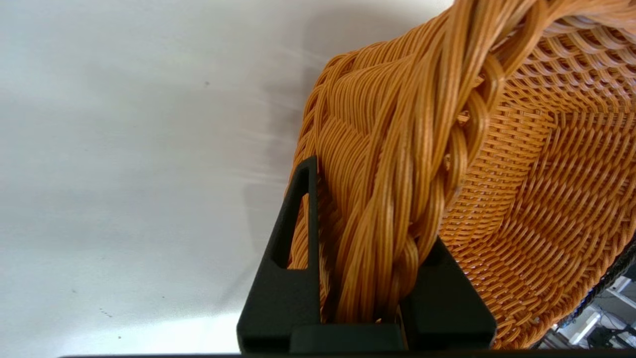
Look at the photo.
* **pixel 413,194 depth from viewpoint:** 6.7 cm
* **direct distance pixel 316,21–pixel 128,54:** 8.2 cm
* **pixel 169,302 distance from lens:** 19.2 cm
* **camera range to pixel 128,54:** 12.2 cm
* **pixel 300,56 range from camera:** 15.7 cm
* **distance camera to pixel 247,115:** 15.8 cm
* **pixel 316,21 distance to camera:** 15.2 cm
